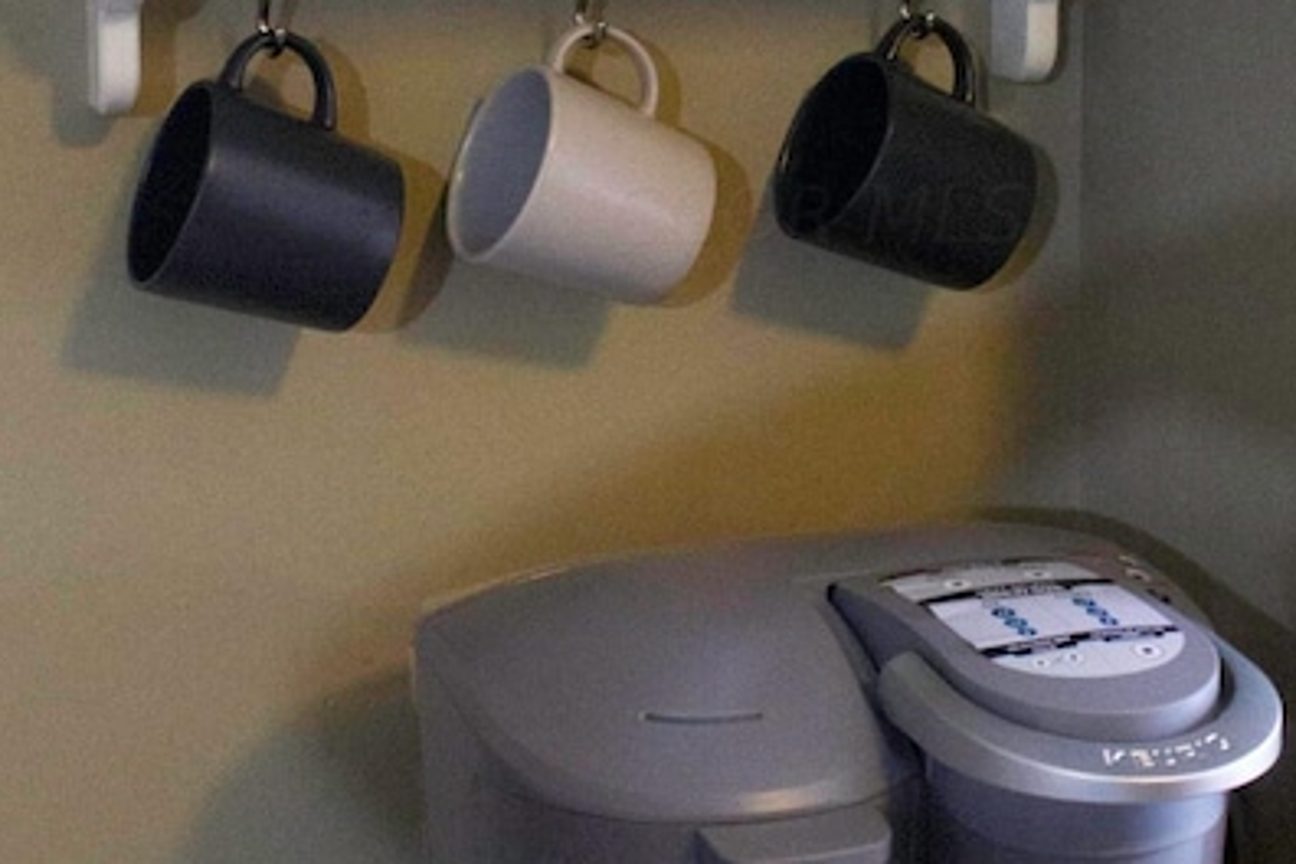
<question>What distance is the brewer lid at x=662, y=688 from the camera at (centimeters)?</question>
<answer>~149 centimetres</answer>
